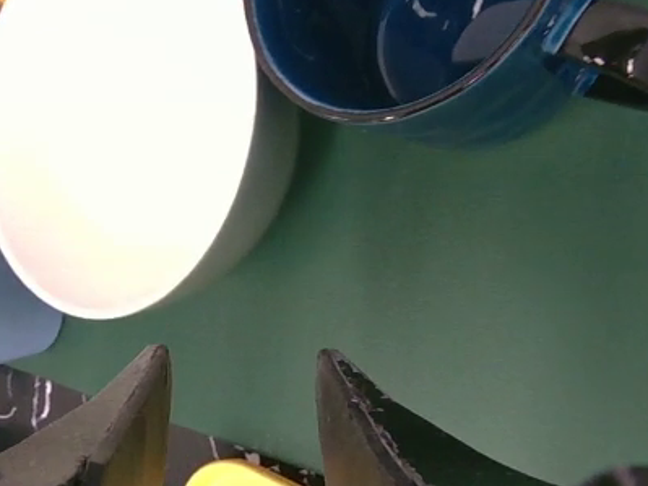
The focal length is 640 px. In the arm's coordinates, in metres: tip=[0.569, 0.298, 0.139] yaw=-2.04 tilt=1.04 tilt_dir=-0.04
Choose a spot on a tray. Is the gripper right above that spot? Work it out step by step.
Tray: at (552, 291)
Going straight down, the gripper lands at: (425, 335)
Error right in the image ≈ 0.046 m
Error up in the image ≈ 0.016 m
Image right, in the arm's axes = (cos(yaw), sin(yaw)) = (cos(-2.04), sin(-2.04)) = (-0.452, -0.892)
Image up, in the arm's axes = (-sin(yaw), cos(yaw)) = (0.892, -0.452)
Move = error right · image right + error up · image up = 0.046 · (-0.452, -0.892) + 0.016 · (0.892, -0.452) = (-0.007, -0.048) m
Goal = tip + move = (0.569, 0.298) + (-0.007, -0.048) = (0.562, 0.250) m
Distance to move = √((-0.007)² + (-0.048)²) = 0.049 m
Lined up (within 0.02 m)? 0.049 ≥ 0.02, so no
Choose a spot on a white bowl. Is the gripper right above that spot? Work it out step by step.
White bowl: at (137, 142)
Going straight down, the gripper lands at: (425, 335)
Error right in the image ≈ -0.124 m
Error up in the image ≈ 0.087 m
Image right, in the arm's axes = (cos(yaw), sin(yaw)) = (cos(-2.04), sin(-2.04)) = (-0.452, -0.892)
Image up, in the arm's axes = (-sin(yaw), cos(yaw)) = (0.892, -0.452)
Move = error right · image right + error up · image up = -0.124 · (-0.452, -0.892) + 0.087 · (0.892, -0.452) = (0.134, 0.071) m
Goal = tip + move = (0.569, 0.298) + (0.134, 0.071) = (0.703, 0.369) m
Distance to move = √(0.134² + 0.071²) = 0.152 m
Lined up (within 0.02 m)? 0.152 ≥ 0.02, so no
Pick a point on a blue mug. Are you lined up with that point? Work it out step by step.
Blue mug: at (432, 12)
Going straight down, the gripper lands at: (425, 335)
Error right in the image ≈ 0.010 m
Error up in the image ≈ 0.119 m
Image right, in the arm's axes = (cos(yaw), sin(yaw)) = (cos(-2.04), sin(-2.04)) = (-0.452, -0.892)
Image up, in the arm's axes = (-sin(yaw), cos(yaw)) = (0.892, -0.452)
Move = error right · image right + error up · image up = 0.010 · (-0.452, -0.892) + 0.119 · (0.892, -0.452) = (0.102, -0.063) m
Goal = tip + move = (0.569, 0.298) + (0.102, -0.063) = (0.671, 0.235) m
Distance to move = √(0.102² + (-0.063)²) = 0.120 m
Lined up (within 0.02 m)? 0.120 ≥ 0.02, so no
